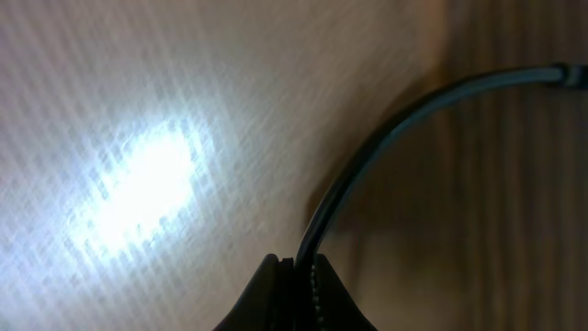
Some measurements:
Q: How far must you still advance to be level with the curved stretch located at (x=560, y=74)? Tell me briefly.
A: About 31 mm.
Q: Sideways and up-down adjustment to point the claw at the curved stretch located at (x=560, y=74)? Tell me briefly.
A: You'd go 89 mm right and 56 mm up.
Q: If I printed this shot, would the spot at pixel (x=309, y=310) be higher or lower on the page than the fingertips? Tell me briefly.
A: The spot at pixel (x=309, y=310) is lower in the shot.
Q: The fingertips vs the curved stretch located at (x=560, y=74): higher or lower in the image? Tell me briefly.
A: The fingertips are lower in the image.
